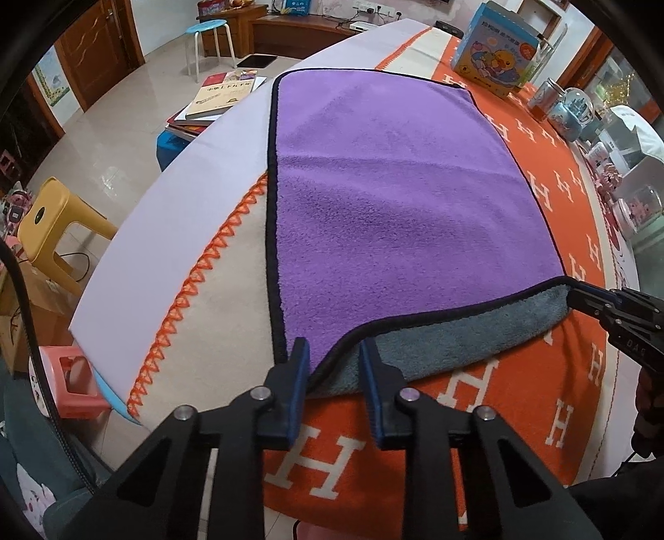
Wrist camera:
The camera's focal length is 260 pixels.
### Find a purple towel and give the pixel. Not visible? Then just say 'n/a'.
(394, 199)

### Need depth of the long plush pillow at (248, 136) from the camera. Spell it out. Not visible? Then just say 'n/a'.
n/a

